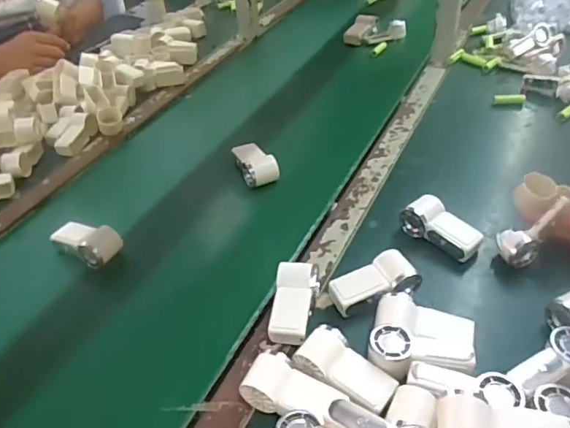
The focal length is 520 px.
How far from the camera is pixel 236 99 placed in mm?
989

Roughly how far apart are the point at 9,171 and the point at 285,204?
424mm

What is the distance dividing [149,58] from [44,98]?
22.4 centimetres

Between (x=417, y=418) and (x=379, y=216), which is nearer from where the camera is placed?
(x=417, y=418)

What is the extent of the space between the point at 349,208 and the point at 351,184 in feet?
0.189

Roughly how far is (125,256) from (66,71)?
0.419 meters

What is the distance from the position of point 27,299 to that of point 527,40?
882 mm

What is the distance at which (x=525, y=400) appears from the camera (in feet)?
1.436

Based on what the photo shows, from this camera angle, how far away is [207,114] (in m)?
0.909

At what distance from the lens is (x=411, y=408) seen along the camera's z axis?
0.444 metres

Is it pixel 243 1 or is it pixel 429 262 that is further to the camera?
pixel 243 1

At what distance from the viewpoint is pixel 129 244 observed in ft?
2.196

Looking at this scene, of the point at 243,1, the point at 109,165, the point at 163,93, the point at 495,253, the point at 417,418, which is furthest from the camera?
the point at 243,1

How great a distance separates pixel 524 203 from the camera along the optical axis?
61.1 cm

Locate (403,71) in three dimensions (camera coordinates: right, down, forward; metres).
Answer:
(0.222, -0.267, 0.977)

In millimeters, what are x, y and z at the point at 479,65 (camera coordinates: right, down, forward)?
(338, -259, 916)

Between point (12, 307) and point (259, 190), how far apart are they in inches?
13.69

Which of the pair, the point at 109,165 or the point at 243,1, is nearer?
the point at 109,165

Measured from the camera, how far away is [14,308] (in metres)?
0.597

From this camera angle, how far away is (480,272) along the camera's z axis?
1.928ft

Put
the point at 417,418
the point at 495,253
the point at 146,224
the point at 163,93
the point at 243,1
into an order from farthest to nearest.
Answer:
the point at 243,1 → the point at 163,93 → the point at 146,224 → the point at 495,253 → the point at 417,418

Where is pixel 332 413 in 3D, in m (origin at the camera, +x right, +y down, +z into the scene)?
(0.037, 0.158, 0.412)

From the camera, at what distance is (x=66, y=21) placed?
1049 mm
